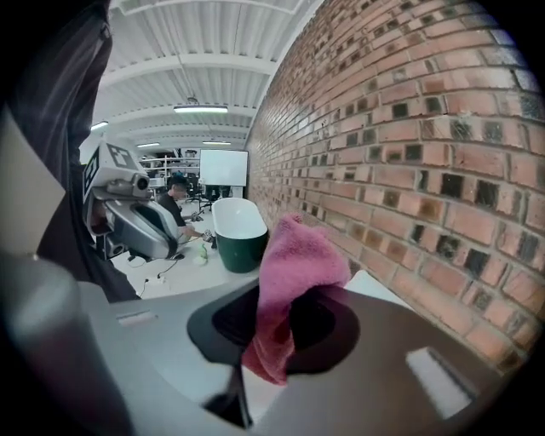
Weighing the surface at 351,151 against the surface at 249,186 for camera distance, the nearer is the surface at 351,151.
Weighing the surface at 223,178 against the surface at 274,125 for camera distance, the nearer is the surface at 274,125.
Weighing the surface at 249,189 against the surface at 363,122 for camera distance, the nearer is the surface at 363,122.
The distance between the lens and the surface at 252,170 is two hundred seventy-two centimetres.
The vector from the surface at 363,122 to the surface at 223,178 has a length of three hundred forty-eight centimetres.
